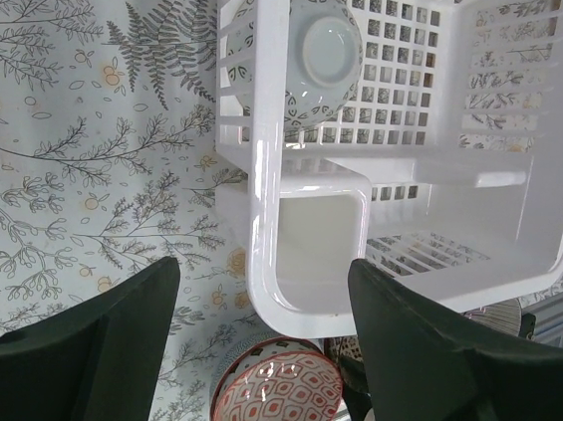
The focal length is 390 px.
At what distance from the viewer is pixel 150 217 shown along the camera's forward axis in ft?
1.027

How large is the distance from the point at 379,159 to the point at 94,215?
0.816ft

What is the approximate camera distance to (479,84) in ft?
1.316

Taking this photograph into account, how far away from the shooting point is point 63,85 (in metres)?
0.264

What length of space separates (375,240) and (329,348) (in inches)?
4.59

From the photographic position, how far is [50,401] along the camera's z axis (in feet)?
0.198

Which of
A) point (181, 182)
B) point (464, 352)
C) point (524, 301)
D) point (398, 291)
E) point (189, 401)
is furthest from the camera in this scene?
point (524, 301)

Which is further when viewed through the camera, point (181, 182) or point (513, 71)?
point (513, 71)

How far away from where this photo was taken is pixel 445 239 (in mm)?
404

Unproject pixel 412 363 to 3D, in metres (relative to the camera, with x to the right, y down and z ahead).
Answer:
(0.028, 0.033, 0.083)

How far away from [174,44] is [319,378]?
11.82 inches

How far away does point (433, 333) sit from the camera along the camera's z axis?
0.250ft

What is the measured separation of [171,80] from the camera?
0.298 metres

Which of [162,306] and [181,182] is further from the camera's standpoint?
[181,182]

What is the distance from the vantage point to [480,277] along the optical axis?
321mm

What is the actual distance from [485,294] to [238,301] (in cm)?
21.2

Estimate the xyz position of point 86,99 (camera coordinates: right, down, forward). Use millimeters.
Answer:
(-140, -80, 273)

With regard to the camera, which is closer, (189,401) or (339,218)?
(339,218)

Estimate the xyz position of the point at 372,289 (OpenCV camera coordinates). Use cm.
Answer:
(2.6, 2.3, 11.4)

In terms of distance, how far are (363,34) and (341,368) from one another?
30.6cm

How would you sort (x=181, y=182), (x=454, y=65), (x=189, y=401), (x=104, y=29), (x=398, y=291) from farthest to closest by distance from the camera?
(x=454, y=65)
(x=189, y=401)
(x=181, y=182)
(x=104, y=29)
(x=398, y=291)

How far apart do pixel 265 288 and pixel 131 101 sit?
0.181 meters

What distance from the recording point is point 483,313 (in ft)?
1.415
